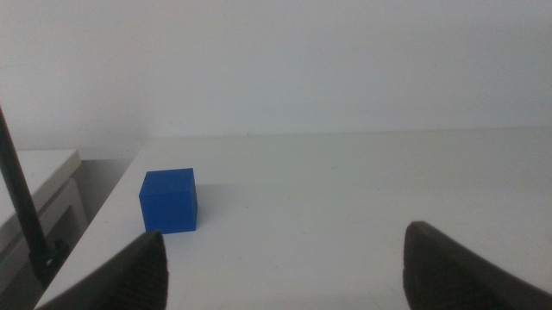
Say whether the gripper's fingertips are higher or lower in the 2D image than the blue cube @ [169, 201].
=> Lower
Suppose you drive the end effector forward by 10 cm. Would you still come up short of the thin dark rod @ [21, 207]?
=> Yes
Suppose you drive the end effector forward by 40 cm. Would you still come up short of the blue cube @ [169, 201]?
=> No
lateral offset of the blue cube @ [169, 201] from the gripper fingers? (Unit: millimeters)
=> Left by 113 mm
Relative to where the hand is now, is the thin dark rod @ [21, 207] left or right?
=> Left
